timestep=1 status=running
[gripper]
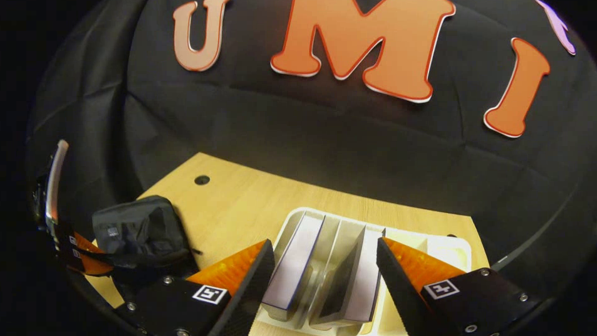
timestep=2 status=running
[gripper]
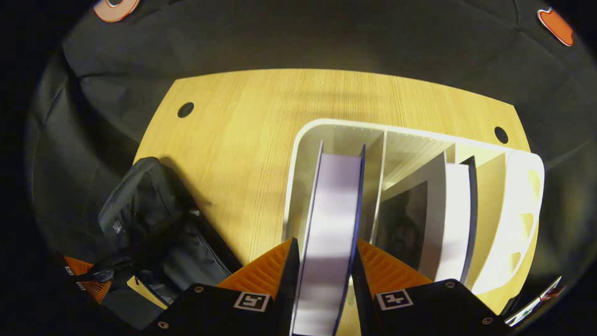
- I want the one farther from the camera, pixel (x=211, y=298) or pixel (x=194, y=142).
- Farther: pixel (x=194, y=142)
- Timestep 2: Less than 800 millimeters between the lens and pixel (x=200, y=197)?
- Yes
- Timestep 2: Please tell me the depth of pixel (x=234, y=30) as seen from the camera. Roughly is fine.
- Its depth is about 312 millimeters.
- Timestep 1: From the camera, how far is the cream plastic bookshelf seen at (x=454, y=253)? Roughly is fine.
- About 243 millimeters.
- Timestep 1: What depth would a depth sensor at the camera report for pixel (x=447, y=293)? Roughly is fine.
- Around 53 millimeters.
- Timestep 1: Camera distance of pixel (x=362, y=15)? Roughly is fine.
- Depth: 269 millimeters.
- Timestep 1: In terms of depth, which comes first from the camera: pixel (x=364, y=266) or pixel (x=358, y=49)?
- pixel (x=364, y=266)
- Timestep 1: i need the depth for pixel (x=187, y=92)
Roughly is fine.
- Depth: 576 millimeters.
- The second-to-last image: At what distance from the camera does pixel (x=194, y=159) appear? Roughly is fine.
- Pixel (x=194, y=159) sits about 733 millimeters away.
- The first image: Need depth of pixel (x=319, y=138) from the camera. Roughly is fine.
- Pixel (x=319, y=138) sits about 531 millimeters away.
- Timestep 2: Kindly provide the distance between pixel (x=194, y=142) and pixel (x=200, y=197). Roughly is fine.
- Around 154 millimeters, point to point.
